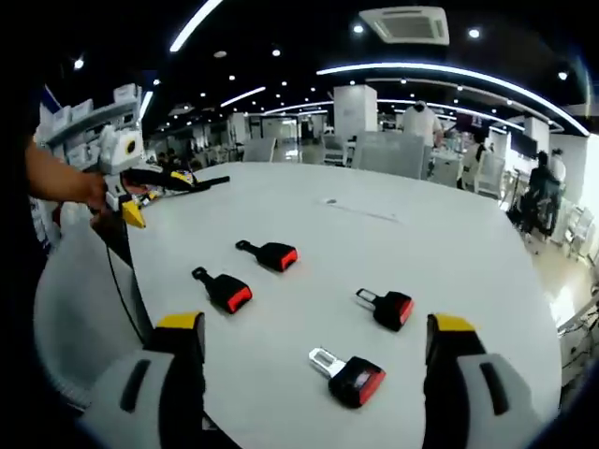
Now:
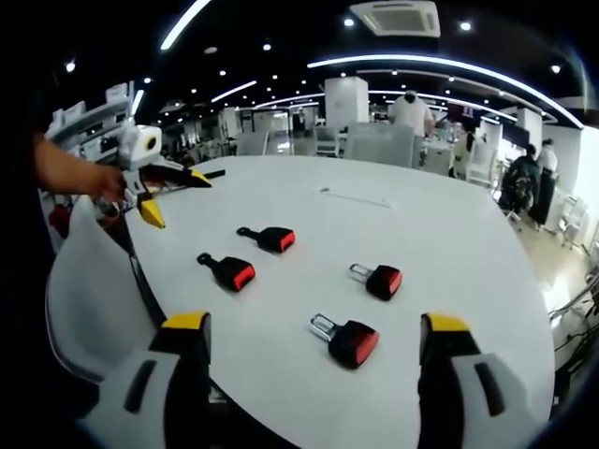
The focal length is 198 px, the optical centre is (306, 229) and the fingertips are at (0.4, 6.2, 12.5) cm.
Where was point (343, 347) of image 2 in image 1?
[345, 386]
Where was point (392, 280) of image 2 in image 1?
[403, 309]
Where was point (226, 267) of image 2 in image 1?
[222, 286]
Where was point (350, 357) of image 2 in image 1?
[352, 397]
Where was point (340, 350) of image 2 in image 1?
[341, 388]
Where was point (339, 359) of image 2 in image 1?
[340, 398]
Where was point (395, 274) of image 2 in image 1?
[406, 303]
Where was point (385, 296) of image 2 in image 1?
[394, 326]
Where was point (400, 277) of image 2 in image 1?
[411, 306]
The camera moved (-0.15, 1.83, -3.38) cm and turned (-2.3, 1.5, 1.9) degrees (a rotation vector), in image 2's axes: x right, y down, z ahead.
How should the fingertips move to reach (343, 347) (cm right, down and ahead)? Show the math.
In image 1: (345, 386)
Lens distortion: too large to triangulate
Depth by eye ≈ 18.6 cm
Right of the camera ≈ 4.0 cm
Down from the camera ≈ 13.0 cm
From the fingertips = (right, down, depth) − fingertips = (4.0, 13.0, 18.6) − (0.4, 6.2, 12.5) = (3.6, 6.8, 6.1) cm
Between the fingers? no
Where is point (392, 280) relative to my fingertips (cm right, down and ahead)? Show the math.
In image 1: (403, 309)
Lens distortion: too large to triangulate
Depth by eye ≈ 26.1 cm
Right of the camera ≈ 12.4 cm
Down from the camera ≈ 7.4 cm
From the fingertips = (right, down, depth) − fingertips = (12.4, 7.4, 26.1) − (0.4, 6.2, 12.5) = (12.0, 1.2, 13.6) cm
Between the fingers? no
